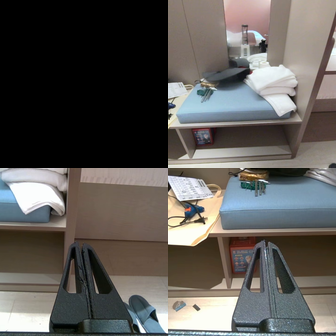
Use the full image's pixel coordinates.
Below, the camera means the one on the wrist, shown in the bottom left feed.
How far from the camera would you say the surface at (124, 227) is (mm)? Looking through the camera, the surface at (124, 227) is about 1245 millimeters away.
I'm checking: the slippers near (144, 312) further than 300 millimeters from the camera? yep
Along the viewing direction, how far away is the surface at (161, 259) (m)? Seen from the camera, the surface at (161, 259) lies at a depth of 1.180 meters.
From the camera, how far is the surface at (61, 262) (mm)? The surface at (61, 262) has a depth from the camera of 921 millimeters.
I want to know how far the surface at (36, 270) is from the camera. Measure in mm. The distance between the lens and the surface at (36, 270) is 854 millimeters.
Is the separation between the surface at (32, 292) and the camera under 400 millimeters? nope
